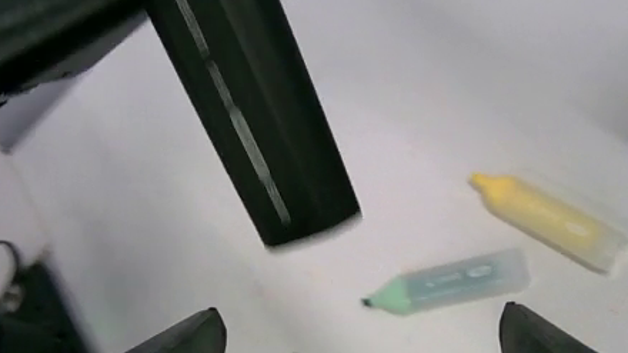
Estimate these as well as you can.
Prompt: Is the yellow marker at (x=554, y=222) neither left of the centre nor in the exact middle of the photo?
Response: Yes.

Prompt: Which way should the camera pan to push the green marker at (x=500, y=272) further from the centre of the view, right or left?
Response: Left.

